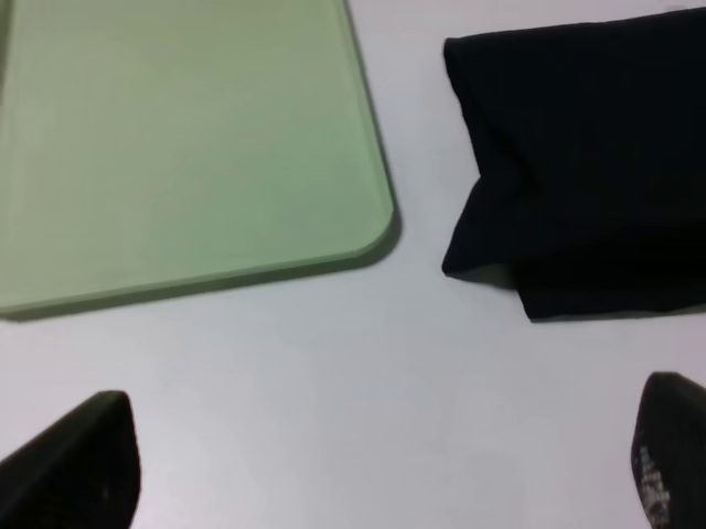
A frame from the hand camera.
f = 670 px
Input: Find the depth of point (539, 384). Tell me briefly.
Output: It's 14.4 inches away.
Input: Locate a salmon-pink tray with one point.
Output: This image doesn't seem to have a salmon-pink tray in it.
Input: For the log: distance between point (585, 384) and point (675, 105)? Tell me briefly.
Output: Best guess: 7.3 inches.
